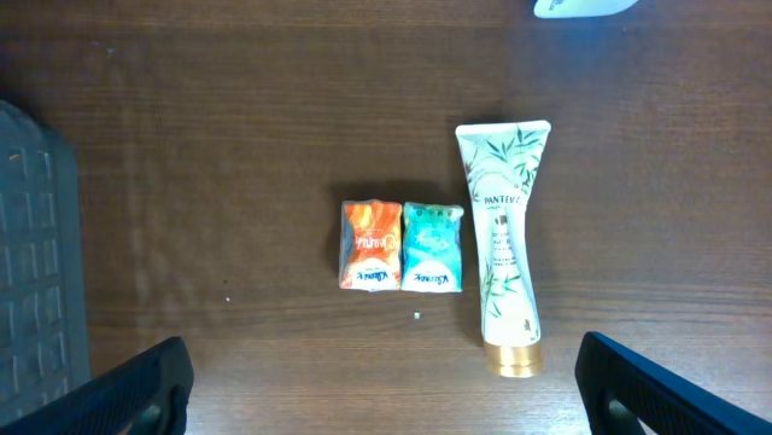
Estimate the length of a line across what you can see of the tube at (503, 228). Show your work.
Actual size: about 21.0 cm
Endpoints: (503, 123), (503, 375)
Size in pixels = 375 - 123 = 252 px
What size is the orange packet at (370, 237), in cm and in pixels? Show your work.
Actual size: about 7.6 cm
Endpoints: (369, 290), (372, 201)
Size in pixels = sqrt((372 - 369)^2 + (290 - 201)^2) = 89 px
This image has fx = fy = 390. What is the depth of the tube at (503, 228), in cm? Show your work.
Depth = focal length * actual size / size in pixels = 390 * 21.0 / 252 = 32.5 cm
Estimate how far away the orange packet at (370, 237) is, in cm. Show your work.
Depth = focal length * actual size / size in pixels = 390 * 7.6 / 89 = 33.3 cm
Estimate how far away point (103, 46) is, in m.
0.339
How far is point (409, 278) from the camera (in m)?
0.331
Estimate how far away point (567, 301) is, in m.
0.367
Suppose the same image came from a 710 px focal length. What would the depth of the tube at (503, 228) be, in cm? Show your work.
Depth = focal length * actual size / size in pixels = 710 * 21.0 / 252 = 59.2 cm
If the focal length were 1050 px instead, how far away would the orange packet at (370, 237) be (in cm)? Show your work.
Depth = focal length * actual size / size in pixels = 1050 * 7.6 / 89 = 89.7 cm
